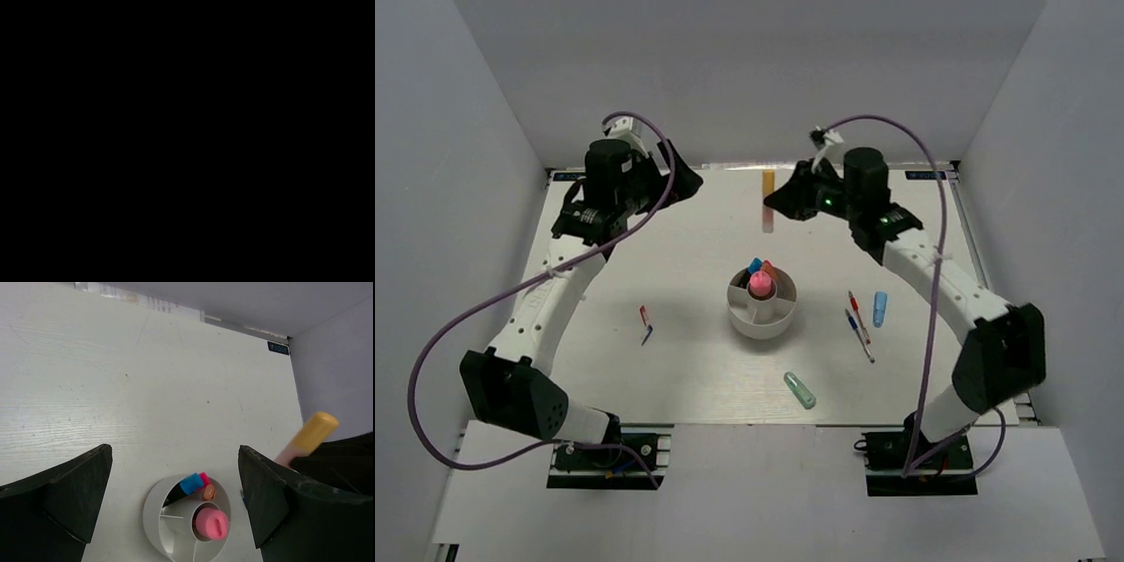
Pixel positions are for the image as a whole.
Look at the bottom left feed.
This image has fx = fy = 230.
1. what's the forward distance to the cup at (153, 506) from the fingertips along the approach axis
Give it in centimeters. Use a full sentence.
The gripper's remaining advance to be level with the cup at (153, 506) is 5.3 centimeters.
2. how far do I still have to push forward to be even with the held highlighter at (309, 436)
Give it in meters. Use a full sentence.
The remaining forward travel before the fingers are even with the held highlighter at (309, 436) is 0.047 meters.
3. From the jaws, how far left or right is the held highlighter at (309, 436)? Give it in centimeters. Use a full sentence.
To be in line with the held highlighter at (309, 436), the fingertips should slide 12.6 centimeters right.
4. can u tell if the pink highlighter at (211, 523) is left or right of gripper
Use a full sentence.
Relative to the end effector, the pink highlighter at (211, 523) falls on the right.
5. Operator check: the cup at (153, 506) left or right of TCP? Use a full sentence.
In the photo, the cup at (153, 506) is found to the left of the gripper.
